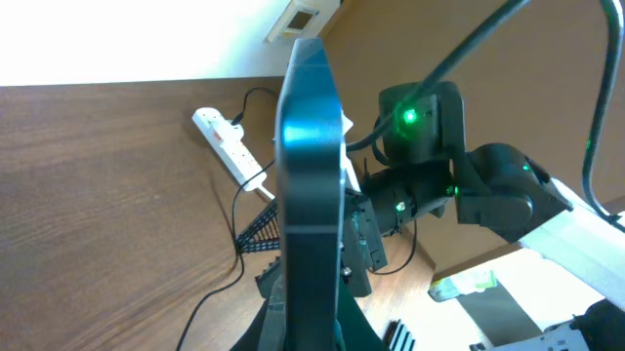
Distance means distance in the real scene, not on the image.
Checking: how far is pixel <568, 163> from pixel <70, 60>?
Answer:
41.3 inches
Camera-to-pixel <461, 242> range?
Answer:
37.7 inches
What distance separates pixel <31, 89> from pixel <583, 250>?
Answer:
29.3 inches
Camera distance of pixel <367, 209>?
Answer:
9.7 inches
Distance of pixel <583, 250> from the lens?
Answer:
10.6 inches
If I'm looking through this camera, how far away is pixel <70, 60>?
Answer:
20.1 inches
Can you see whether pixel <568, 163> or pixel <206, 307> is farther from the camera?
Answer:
pixel <568, 163>
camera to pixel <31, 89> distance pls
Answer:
19.6 inches
